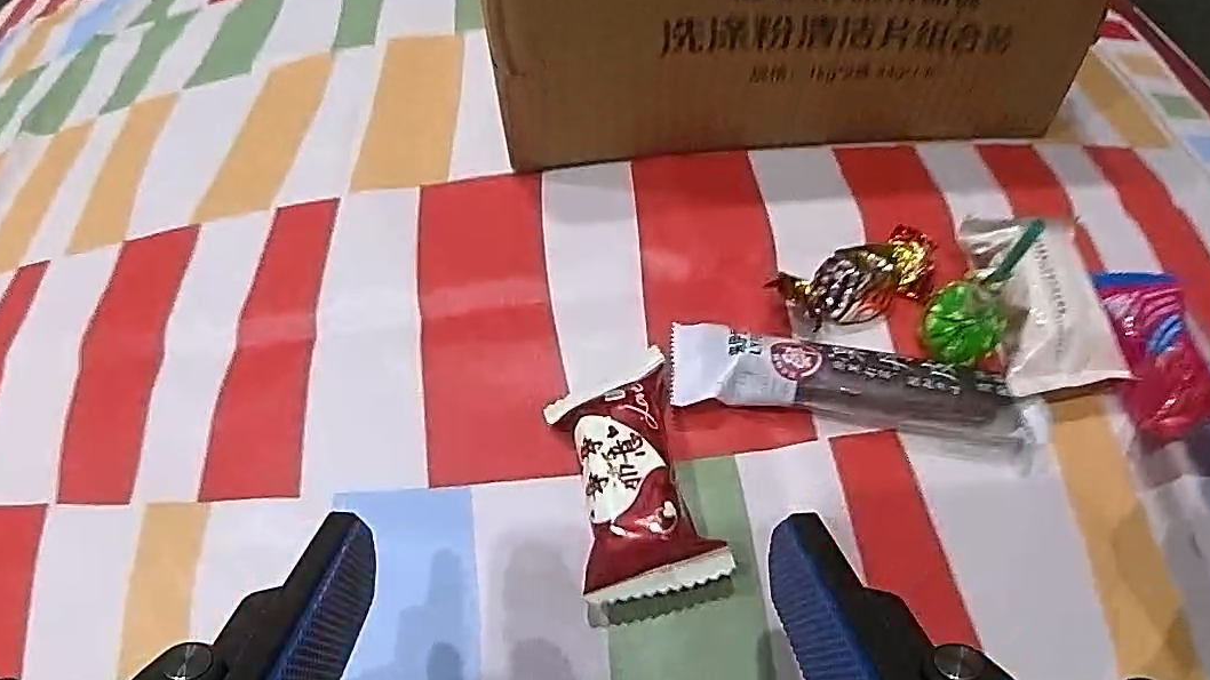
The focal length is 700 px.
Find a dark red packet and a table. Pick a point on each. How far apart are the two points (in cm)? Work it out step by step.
Dark red packet: at (633, 487), depth ≈ 15.7 cm
Table: at (124, 253), depth ≈ 24.2 cm
Gap across the image ≈ 20.7 cm
Depth gap = 24.2 − 15.7 = 8.5 cm
Total distance = √(gap across the image² + depth gap²) = √(20.7² + 8.5²) = 22.4 cm
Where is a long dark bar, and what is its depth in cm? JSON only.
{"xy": [856, 384], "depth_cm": 16.9}
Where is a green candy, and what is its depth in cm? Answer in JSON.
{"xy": [964, 316], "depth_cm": 17.5}
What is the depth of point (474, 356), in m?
0.202
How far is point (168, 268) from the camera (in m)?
0.234
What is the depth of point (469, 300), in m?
0.214
